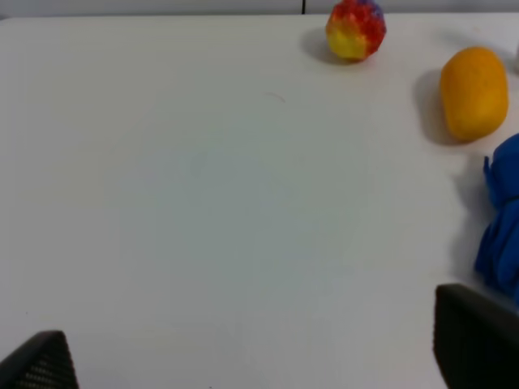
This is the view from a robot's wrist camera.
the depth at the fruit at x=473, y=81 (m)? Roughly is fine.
I'd say 0.49 metres.

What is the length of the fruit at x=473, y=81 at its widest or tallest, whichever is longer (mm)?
around 98 millimetres

